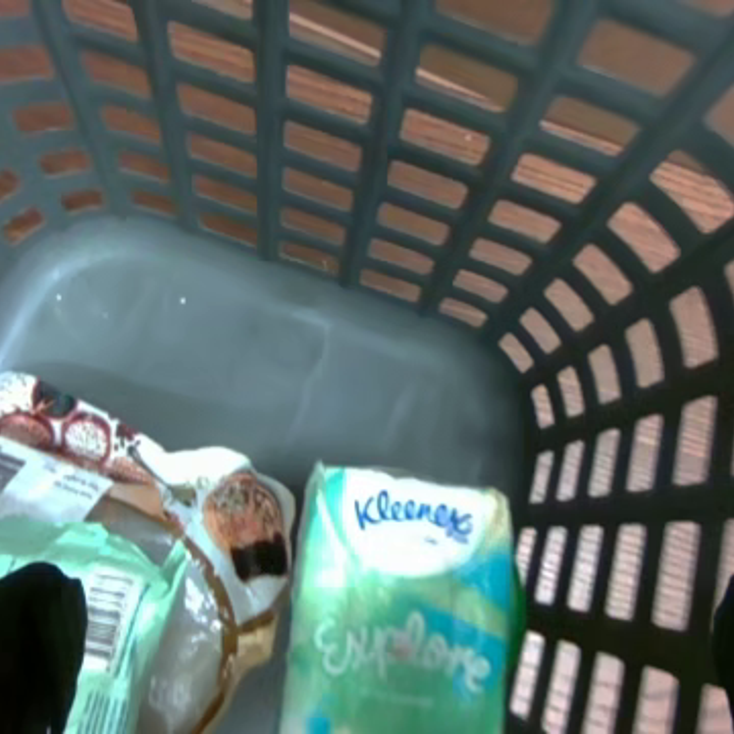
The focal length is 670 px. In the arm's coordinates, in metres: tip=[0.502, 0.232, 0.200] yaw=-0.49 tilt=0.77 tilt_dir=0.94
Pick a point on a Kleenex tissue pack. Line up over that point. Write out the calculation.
Kleenex tissue pack: at (408, 620)
Where the gripper would land: (346, 592)
Offset right in the picture ≈ 0.014 m
Offset up in the picture ≈ -0.006 m
Picture right, in the arm's axes = (cos(yaw), sin(yaw)) = (cos(-0.49), sin(-0.49)) = (0.882, -0.471)
Picture up, in the arm's axes = (-sin(yaw), cos(yaw)) = (0.471, 0.882)
Move = offset right × picture right + offset up × picture up = 0.014 × (0.882, -0.471) + (-0.006) × (0.471, 0.882) = (0.010, -0.012) m
New position = tip + move = (0.502, 0.232) + (0.010, -0.012) = (0.512, 0.220) m
Distance to move = √(0.010² + (-0.012)²) = 0.016 m
Lined up to begin with (within 0.02 m)? 0.016 < 0.02, so yes
